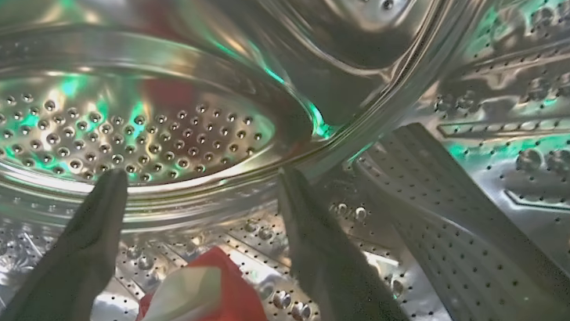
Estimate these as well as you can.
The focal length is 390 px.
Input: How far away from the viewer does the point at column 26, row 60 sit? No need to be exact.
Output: It's 0.22 metres away.
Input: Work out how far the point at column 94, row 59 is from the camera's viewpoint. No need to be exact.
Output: It's 0.24 metres away.
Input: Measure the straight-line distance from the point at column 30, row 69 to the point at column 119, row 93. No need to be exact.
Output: The distance is about 0.06 metres.
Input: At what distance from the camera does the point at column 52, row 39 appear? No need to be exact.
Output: Maybe 0.22 metres.
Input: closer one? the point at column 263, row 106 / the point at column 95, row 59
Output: It's the point at column 95, row 59.
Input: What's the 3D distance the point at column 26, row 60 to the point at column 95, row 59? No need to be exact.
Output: I get 0.04 metres.
